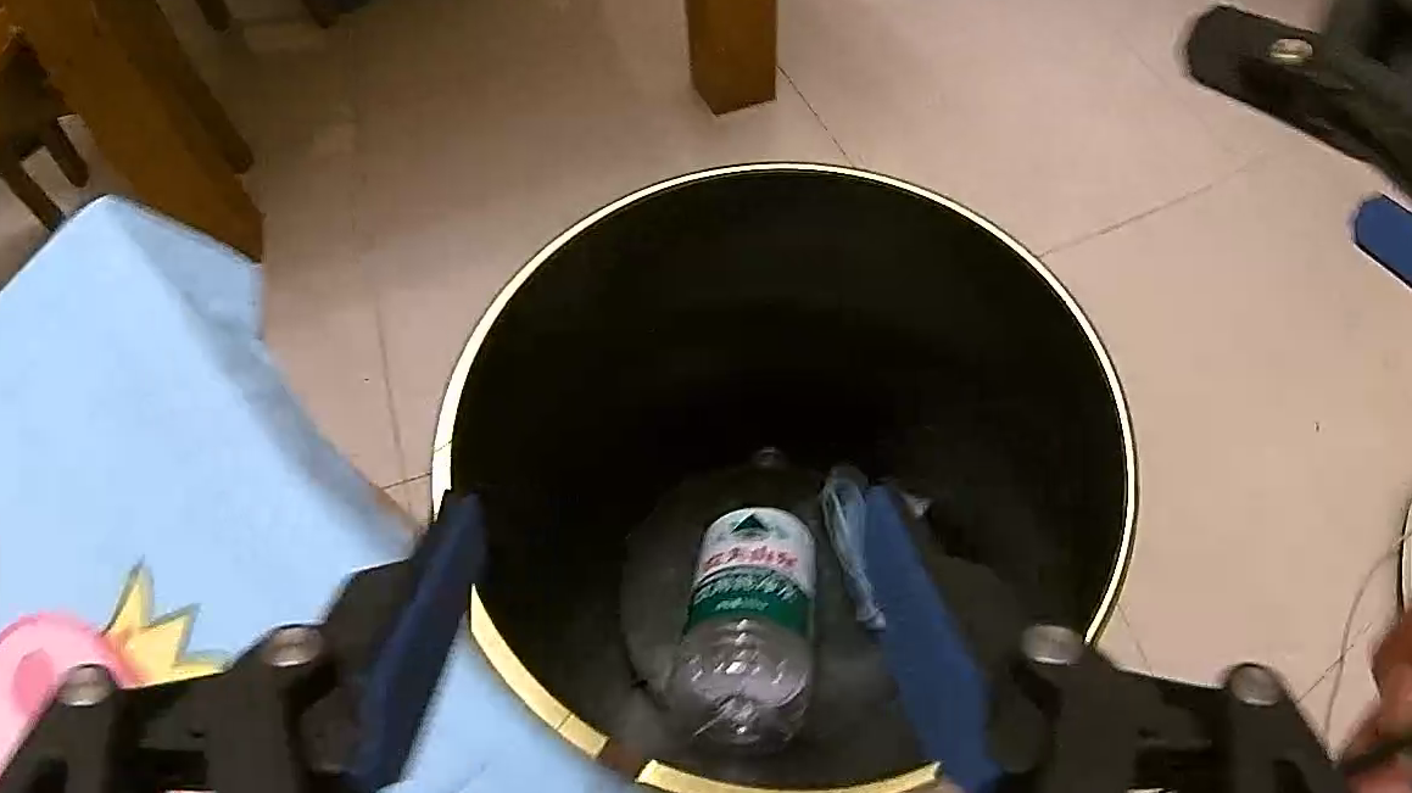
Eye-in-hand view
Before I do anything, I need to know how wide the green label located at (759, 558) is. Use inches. approximately 2.1in
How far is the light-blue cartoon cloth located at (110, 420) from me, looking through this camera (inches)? approximately 8.5in
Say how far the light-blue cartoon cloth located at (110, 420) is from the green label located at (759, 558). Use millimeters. approximately 279mm
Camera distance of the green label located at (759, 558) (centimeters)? approximately 32.7cm
